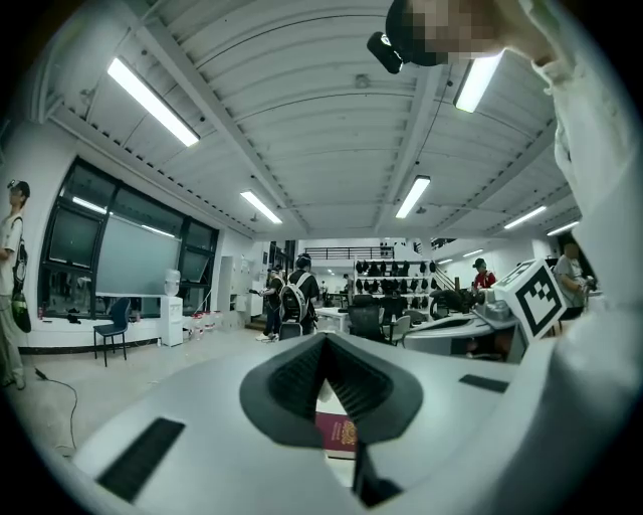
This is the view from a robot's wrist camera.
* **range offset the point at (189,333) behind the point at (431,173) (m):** 0.31
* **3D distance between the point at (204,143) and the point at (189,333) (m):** 3.20
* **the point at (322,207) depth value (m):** 3.26
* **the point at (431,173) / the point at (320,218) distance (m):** 2.61
